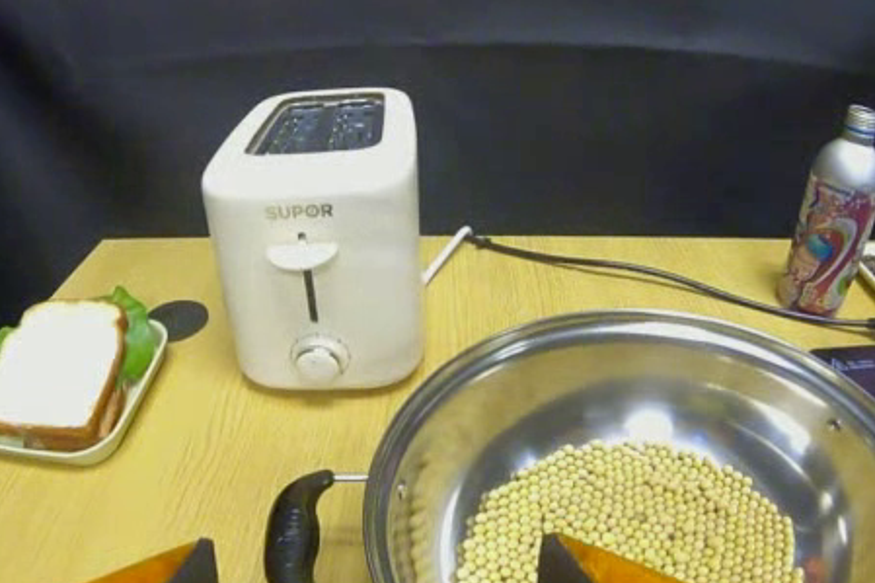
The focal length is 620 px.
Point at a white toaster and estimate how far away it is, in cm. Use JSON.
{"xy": [312, 186], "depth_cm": 30.3}
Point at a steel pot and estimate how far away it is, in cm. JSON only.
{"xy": [624, 375], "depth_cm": 31.5}
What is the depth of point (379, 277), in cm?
33.0
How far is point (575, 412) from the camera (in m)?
0.317
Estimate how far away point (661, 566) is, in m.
0.246
